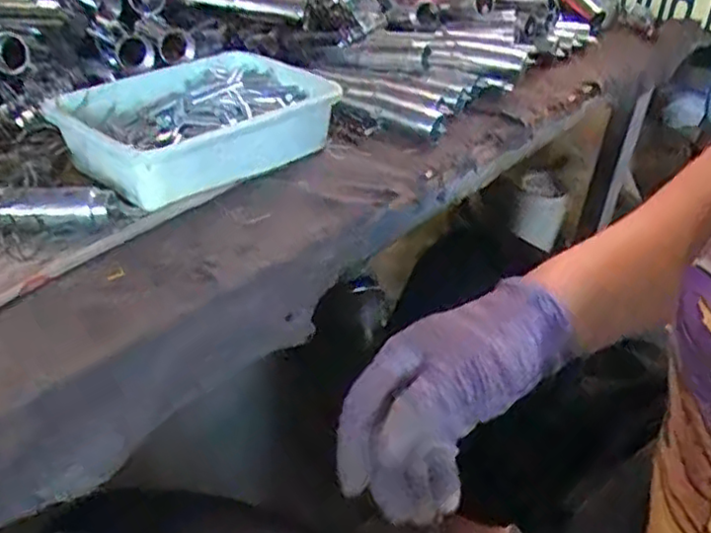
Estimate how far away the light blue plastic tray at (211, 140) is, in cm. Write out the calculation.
Edges: (71, 159), (343, 90)
Actual size ≈ 19.7 cm
Size in the image = √((343 - 71)² + (159 - 90)²) = 281 px
Focal length ≈ 680 px
Distance from the camera = focal length · actual size / size in the image = 680 · 19.7 / 281 = 47.7 cm
